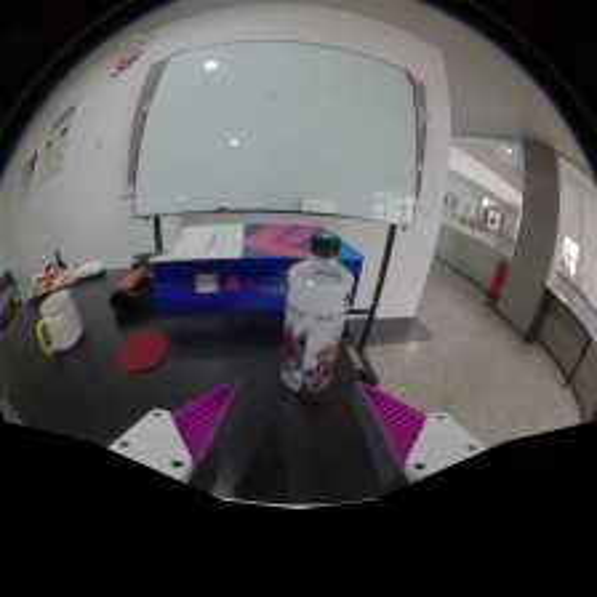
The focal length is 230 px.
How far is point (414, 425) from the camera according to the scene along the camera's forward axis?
9.3 centimetres

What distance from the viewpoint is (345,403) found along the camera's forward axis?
0.271 meters

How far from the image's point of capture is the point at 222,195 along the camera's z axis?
78.3 centimetres

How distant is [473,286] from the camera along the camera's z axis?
10.176 ft

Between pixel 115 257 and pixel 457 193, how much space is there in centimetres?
529.4

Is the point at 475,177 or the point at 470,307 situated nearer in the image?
the point at 470,307

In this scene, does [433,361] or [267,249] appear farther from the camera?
[433,361]

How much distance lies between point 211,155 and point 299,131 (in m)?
0.345

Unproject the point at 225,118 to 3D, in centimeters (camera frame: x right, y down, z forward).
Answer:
(-28.1, -68.3, 65.4)

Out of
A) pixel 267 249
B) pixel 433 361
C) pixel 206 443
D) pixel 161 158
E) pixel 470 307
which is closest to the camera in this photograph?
pixel 206 443

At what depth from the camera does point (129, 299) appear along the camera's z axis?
0.389m

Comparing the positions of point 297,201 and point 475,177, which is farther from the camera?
point 475,177

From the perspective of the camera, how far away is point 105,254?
3.809ft

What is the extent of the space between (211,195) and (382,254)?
3.631 feet

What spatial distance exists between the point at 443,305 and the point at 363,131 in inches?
89.80

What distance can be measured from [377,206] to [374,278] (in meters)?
0.707

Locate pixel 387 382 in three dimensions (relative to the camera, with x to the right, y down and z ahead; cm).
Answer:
(55.2, 52.6, 131.0)

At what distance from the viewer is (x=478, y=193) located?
3421mm

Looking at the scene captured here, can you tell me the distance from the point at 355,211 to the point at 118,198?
139.5 cm

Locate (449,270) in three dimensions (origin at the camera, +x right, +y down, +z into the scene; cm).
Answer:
(276.9, -50.3, 363.8)

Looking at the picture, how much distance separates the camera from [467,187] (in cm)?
340.5

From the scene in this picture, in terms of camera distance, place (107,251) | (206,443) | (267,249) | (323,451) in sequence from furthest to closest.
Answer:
(107,251) > (267,249) > (323,451) > (206,443)

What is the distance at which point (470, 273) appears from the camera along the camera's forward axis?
330.6cm
